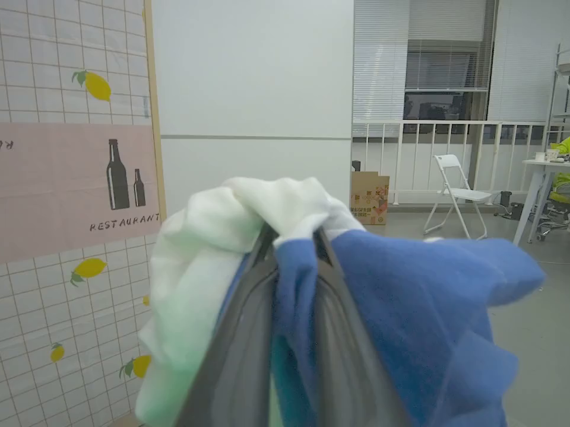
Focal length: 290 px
What distance separates the spot at pixel (58,183) from the camera?
65.3 cm or so.
What is the true 3D distance from the spot at pixel (304,71) to the spot at pixel (437,40)?
approx 339.9 cm
Estimate how far from the lens the spot at pixel (91,79) is.
About 65.1 cm.
Quick one: depth of the spot at pixel (544,27)?
314.8 cm.
Depth of the spot at pixel (125,48) from the viewer?
The spot at pixel (125,48) sits about 68.3 cm away.
